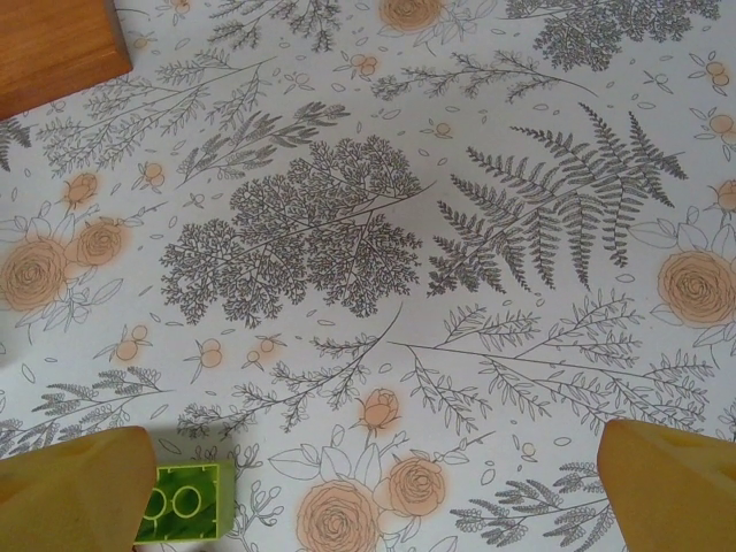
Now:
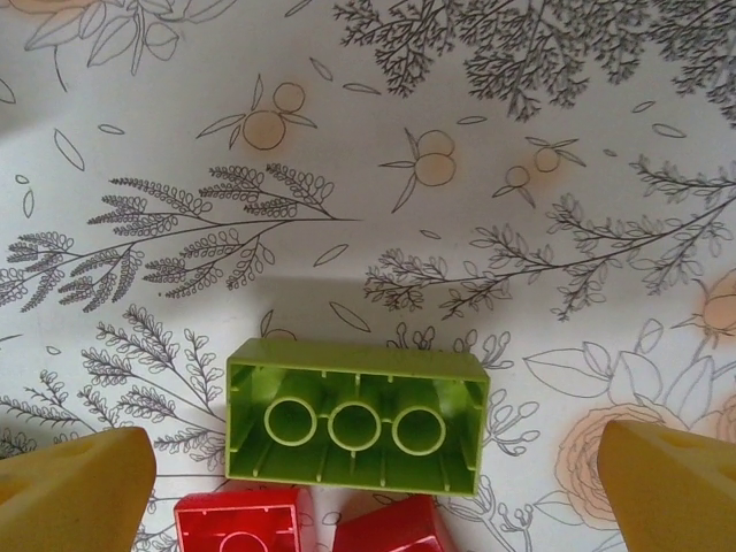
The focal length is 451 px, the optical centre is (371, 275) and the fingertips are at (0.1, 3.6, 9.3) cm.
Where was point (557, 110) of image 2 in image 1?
[269, 321]
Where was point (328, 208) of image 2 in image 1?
[158, 386]
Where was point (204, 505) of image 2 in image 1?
out of view
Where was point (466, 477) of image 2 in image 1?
[212, 527]
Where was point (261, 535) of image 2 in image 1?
out of view
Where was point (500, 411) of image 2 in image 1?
[258, 495]
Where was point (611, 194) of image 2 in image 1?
[302, 358]
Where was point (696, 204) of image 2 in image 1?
[347, 357]
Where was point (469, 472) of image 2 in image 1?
[213, 523]
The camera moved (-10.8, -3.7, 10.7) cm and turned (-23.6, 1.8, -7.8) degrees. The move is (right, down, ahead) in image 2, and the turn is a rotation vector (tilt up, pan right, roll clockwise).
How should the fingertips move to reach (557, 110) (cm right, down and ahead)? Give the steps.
Match in image 1: (269, 321)
Lens distortion: small
Without the rotation = (269, 321) rotated by (23.6, -1.8, 7.8) degrees = (256, 114)
Shift in x = 256 - 557 = -301 px
Pixels from centre = 256 - 371 = -115 px
Depth = (focal length * move right - pixels from centre * move ahead) / shift = (451 * (-10.8) - (-115) * 10.7) / (-301) = (-4870.8 - (-1230.5)) / (-301) = -3640.3 / (-301) = 12.1 cm
Right of the camera = (x - centre x) * depth / focal length = (557 - 371) * 12.1 / 451 = 5.0 cm
Down from the camera = (y - centre y) * depth / focal length = (110 - 275) * 12.1 / 451 = -4.4 cm
Offset = (right, down, depth) - fingertips = (5.0, -4.4, 12.1) - (0.1, 3.6, 9.3) = (4.9, -8.0, 2.8) cm
Is that point where the fingertips would close? no
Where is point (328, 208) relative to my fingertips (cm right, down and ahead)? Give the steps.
Match in image 1: (158, 386)
Lens distortion: small
Without the rotation = (158, 386) rotated by (23.6, -1.8, 7.8) degrees = (140, 167)
Shift in x = 140 - 328 = -188 px
Pixels from centre = 140 - 371 = -231 px
Depth = (focal length * move right - pixels from centre * move ahead) / shift = (451 * (-10.8) - (-231) * 10.7) / (-188) = (-4870.8 - (-2471.7)) / (-188) = -2399.1 / (-188) = 12.8 cm
Right of the camera = (x - centre x) * depth / focal length = (328 - 371) * 12.8 / 451 = -1.2 cm
Down from the camera = (y - centre y) * depth / focal length = (208 - 275) * 12.8 / 451 = -1.9 cm
Offset = (right, down, depth) - fingertips = (-1.2, -1.9, 12.8) - (0.1, 3.6, 9.3) = (-1.3, -5.5, 3.5) cm
Is that point where the fingertips would close? no
